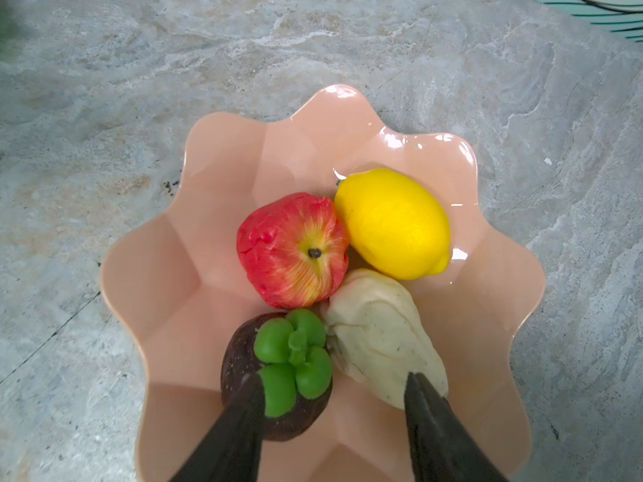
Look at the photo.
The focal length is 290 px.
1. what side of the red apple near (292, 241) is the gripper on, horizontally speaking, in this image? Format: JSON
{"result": "right"}
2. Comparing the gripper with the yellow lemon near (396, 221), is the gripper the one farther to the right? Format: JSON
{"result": false}
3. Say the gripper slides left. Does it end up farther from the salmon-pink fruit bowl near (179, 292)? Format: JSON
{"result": false}
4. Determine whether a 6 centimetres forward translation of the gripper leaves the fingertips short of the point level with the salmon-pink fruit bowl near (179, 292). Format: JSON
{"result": true}
